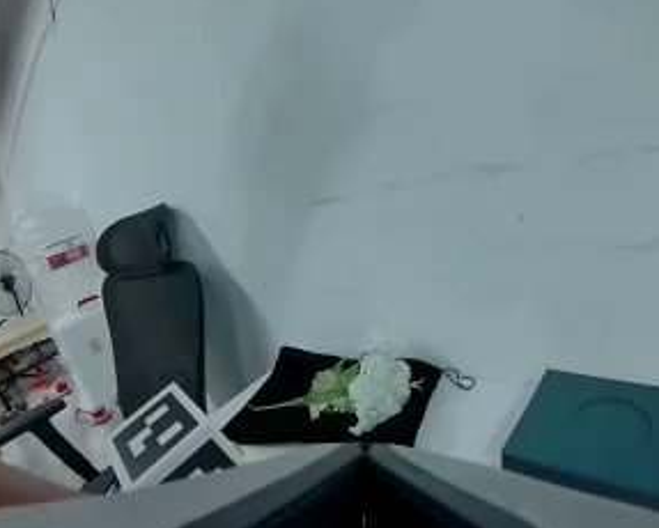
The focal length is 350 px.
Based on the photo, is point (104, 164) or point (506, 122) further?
point (104, 164)

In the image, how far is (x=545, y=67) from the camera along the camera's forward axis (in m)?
0.31

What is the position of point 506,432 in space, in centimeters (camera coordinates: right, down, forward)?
(22.0, 21.5, 37.6)

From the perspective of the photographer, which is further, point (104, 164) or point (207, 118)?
point (104, 164)

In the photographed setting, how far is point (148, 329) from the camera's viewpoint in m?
0.92

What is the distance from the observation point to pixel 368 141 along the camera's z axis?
1.576 ft

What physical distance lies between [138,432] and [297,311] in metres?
0.50

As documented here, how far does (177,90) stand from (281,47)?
0.33 metres

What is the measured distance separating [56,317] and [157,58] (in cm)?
120.5

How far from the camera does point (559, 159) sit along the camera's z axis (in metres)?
0.34

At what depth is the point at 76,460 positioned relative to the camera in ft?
2.84

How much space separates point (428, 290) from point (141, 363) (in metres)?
0.88

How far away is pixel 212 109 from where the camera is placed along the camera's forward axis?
663 millimetres

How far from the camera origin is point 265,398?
0.59m

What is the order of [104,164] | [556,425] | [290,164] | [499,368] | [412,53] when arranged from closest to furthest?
1. [556,425]
2. [412,53]
3. [499,368]
4. [290,164]
5. [104,164]

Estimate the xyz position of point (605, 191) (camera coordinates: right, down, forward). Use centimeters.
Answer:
(30.7, -8.5, 31.6)

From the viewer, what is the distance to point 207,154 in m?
0.71

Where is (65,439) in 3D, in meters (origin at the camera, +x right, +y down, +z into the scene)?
(-0.799, 0.507, 0.850)

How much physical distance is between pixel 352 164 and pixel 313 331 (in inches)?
13.43

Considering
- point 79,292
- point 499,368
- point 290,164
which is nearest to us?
point 499,368

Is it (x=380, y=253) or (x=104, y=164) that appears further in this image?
(x=104, y=164)

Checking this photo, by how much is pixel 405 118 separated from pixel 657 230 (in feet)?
1.12

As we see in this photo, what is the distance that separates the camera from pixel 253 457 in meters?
0.46
